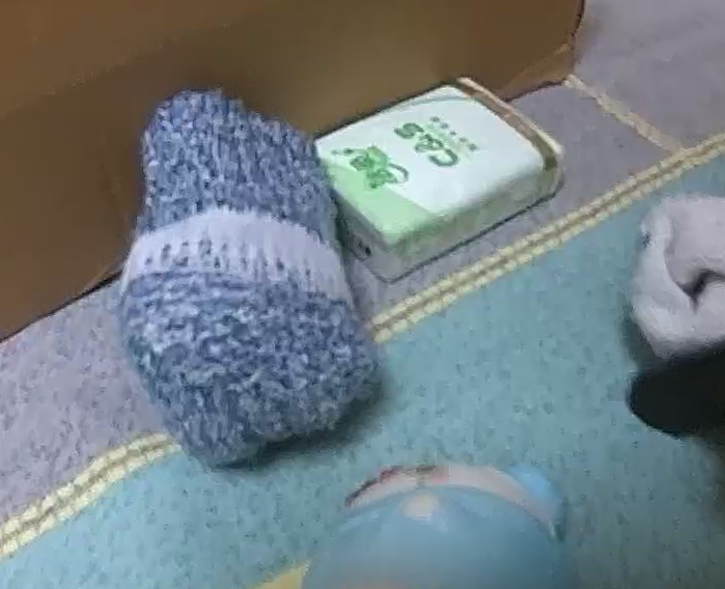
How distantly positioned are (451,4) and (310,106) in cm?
5.0

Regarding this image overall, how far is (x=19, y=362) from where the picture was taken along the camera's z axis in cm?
19.0

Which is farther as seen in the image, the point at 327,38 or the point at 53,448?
the point at 327,38

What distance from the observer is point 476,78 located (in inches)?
9.46

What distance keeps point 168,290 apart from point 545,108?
6.54 inches

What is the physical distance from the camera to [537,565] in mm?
110

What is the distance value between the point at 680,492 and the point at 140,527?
0.121 metres

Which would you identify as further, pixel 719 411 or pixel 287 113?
pixel 287 113

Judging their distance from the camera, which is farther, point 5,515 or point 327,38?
point 327,38

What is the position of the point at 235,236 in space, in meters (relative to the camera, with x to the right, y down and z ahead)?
(-0.024, -0.011, 0.144)

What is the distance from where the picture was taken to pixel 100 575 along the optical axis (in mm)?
151

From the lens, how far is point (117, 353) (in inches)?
7.49

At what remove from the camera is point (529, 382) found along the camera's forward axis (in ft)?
0.593

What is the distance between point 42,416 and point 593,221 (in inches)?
6.28

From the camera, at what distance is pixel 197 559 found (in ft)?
0.502

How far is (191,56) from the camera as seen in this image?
172 mm

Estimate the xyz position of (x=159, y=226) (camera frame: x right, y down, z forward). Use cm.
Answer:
(-4.0, -1.4, 14.8)

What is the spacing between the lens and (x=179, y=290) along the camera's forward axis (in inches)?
5.32

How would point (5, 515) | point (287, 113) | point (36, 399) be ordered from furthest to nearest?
point (287, 113) → point (36, 399) → point (5, 515)

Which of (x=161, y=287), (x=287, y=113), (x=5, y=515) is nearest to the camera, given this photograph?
(x=161, y=287)

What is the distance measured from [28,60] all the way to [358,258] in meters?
0.101

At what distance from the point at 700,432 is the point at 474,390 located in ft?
0.183

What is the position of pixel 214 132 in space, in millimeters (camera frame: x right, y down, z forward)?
(-32, -36, 166)
